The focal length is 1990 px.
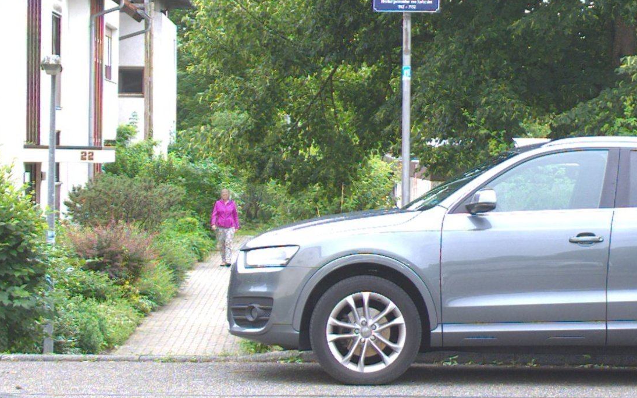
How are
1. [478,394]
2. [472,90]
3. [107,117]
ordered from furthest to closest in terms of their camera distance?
[107,117] > [472,90] > [478,394]

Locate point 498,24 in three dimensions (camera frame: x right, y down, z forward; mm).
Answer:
(1667, -1607, 18405)

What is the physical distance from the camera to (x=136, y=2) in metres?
55.8

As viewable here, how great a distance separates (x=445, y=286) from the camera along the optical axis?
12.3 m

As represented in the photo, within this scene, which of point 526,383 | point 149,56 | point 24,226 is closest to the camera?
point 526,383

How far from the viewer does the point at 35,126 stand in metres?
38.9

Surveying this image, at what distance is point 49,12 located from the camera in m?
39.9

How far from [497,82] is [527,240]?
230 inches

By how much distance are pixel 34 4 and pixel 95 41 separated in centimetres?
1136

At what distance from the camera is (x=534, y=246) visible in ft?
40.5

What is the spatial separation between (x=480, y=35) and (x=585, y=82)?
3.71ft

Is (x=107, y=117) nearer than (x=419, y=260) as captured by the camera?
No

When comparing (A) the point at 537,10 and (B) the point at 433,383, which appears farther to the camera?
(A) the point at 537,10

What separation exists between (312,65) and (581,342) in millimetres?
8613

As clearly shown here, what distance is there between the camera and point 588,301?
1233cm

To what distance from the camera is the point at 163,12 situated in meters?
60.0

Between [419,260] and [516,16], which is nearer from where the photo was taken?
[419,260]

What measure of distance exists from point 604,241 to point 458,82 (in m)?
5.92

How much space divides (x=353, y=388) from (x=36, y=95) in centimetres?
2726

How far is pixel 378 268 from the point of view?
12.6 m

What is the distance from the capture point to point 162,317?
28676 mm

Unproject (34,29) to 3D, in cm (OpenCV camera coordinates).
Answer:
(-550, -326, 3878)

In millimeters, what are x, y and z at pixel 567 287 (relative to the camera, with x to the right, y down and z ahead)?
(1547, 544, 12368)
